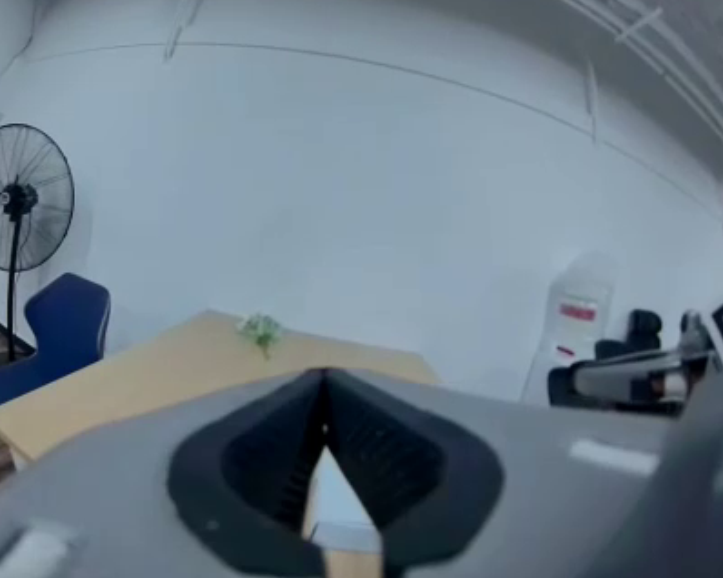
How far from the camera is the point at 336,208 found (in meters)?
1.183

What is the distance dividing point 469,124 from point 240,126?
1160 millimetres

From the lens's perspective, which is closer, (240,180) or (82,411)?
(82,411)

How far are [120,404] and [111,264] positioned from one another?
3.552 ft

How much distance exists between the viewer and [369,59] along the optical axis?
43.57 inches

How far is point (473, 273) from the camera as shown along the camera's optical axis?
4.334 ft

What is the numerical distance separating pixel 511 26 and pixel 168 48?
214.5 cm

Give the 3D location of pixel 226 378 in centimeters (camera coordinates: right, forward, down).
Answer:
(-36.2, 69.8, 26.1)

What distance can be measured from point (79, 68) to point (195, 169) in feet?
4.330

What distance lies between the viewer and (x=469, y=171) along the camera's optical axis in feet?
4.115

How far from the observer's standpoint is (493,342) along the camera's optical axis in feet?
4.563

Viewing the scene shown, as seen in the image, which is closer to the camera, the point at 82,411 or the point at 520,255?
the point at 82,411

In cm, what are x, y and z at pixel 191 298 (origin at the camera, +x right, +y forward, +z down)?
(-79.8, 115.7, 7.3)

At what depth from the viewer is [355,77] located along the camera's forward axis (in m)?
1.110

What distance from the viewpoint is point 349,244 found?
1.213 metres

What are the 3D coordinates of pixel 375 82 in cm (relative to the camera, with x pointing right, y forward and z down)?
(10.4, 112.8, -100.9)

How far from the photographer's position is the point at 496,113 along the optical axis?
1.240 metres

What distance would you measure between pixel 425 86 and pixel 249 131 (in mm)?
932

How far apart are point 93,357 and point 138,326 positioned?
0.496 m

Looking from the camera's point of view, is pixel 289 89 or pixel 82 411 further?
pixel 289 89

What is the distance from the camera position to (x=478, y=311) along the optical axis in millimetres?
1353
